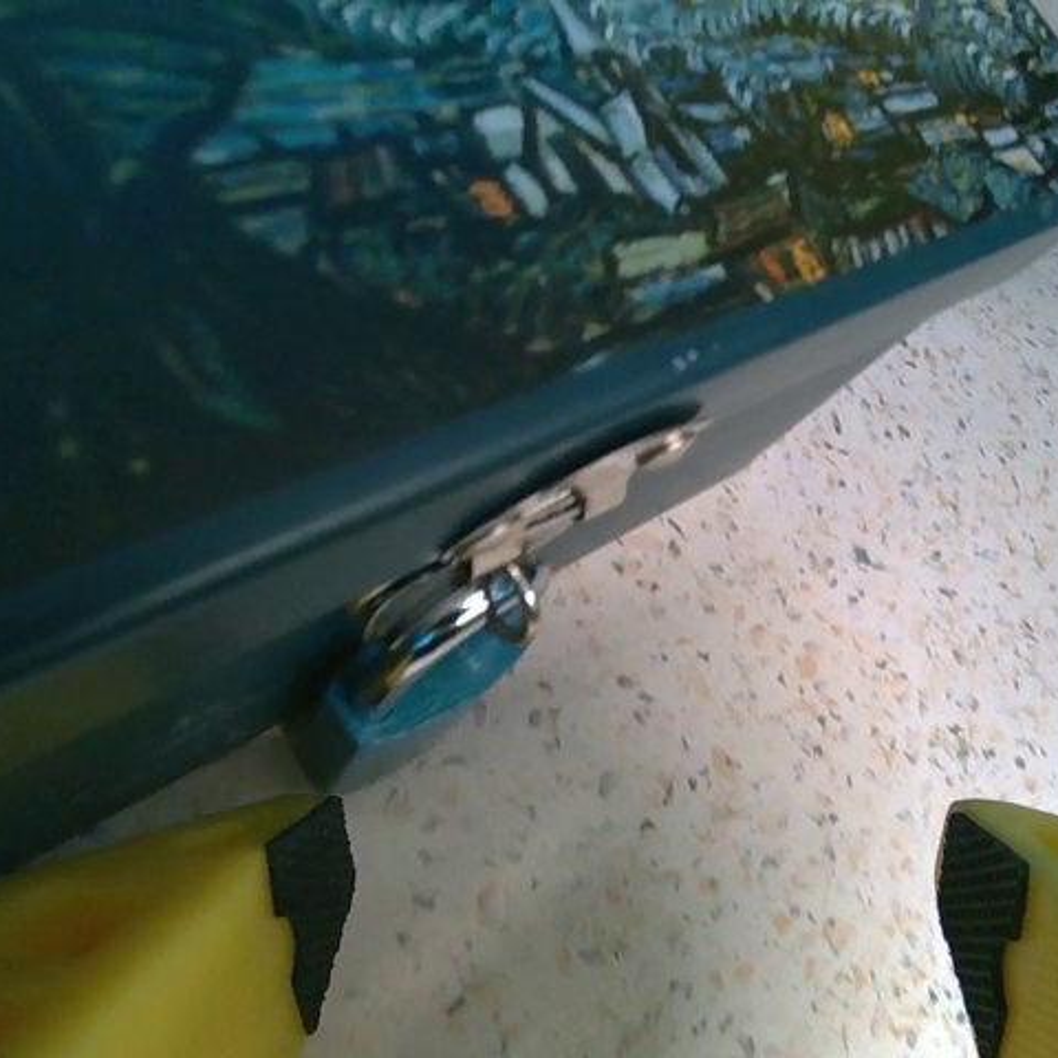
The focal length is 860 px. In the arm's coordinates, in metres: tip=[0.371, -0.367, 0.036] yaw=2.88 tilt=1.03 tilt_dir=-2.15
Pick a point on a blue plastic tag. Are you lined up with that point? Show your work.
Blue plastic tag: at (415, 702)
Spot straight below the gripper: (555, 864)
Offset right in the picture: about -0.027 m
Offset up in the picture: about 0.010 m
Picture right, in the arm's axes = (cos(yaw), sin(yaw)) = (cos(2.88), sin(2.88)) = (-0.966, 0.259)
Picture up, in the arm's axes = (-sin(yaw), cos(yaw)) = (-0.259, -0.966)
Move = offset right * picture right + offset up * picture up = -0.027 * (-0.966, 0.259) + 0.010 * (-0.259, -0.966) = (0.023, -0.017) m
Target = tip + move = (0.371, -0.367) + (0.023, -0.017) = (0.394, -0.384) m
Length of the move = sqrt(0.023^2 + (-0.017)^2) = 0.029 m
Lined up (within 0.02 m)? 0.029 >= 0.02, so no
